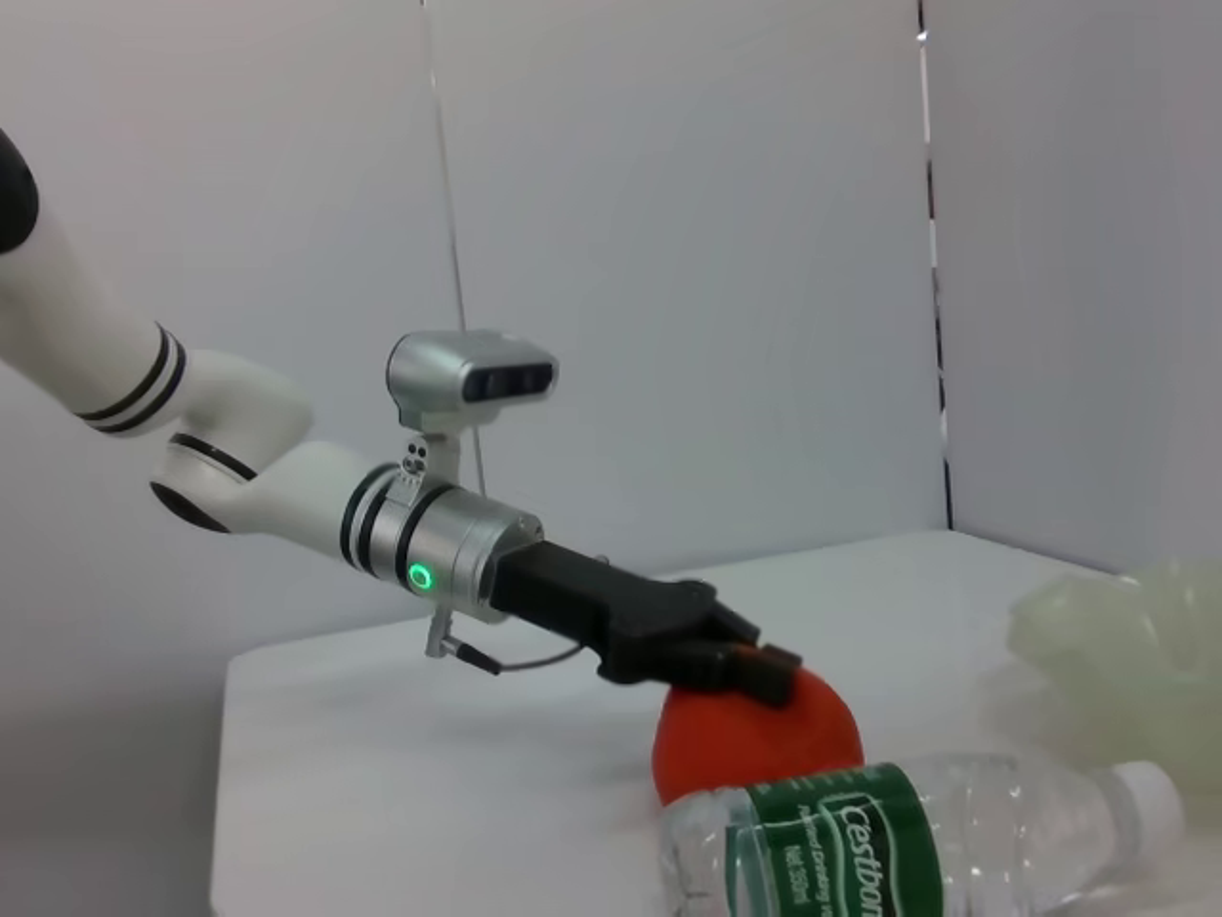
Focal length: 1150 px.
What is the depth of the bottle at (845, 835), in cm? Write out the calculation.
Physical span: about 17.8 cm
Endpoints: (663, 835), (1180, 835)
Span in the image = 1180 - 663 = 517 px
Distance = focal length * physical span / span in the image = 1150 * 17.8 / 517 = 39.6 cm
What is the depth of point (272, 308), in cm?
83.1
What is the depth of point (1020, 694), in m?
0.610
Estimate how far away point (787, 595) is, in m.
0.847
